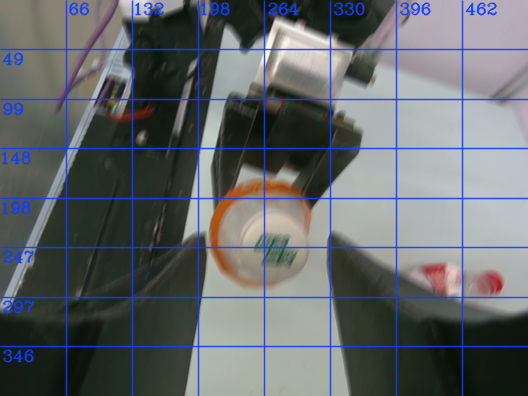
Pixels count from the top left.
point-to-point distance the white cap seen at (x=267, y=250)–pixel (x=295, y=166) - 0.156 metres
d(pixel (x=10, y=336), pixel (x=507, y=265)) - 0.684 metres
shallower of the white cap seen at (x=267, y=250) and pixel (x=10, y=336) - pixel (x=10, y=336)
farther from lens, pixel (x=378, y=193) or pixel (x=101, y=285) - pixel (x=378, y=193)
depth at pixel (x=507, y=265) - 0.556 metres
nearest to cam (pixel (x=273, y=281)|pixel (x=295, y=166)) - pixel (x=273, y=281)
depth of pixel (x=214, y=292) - 0.405 metres
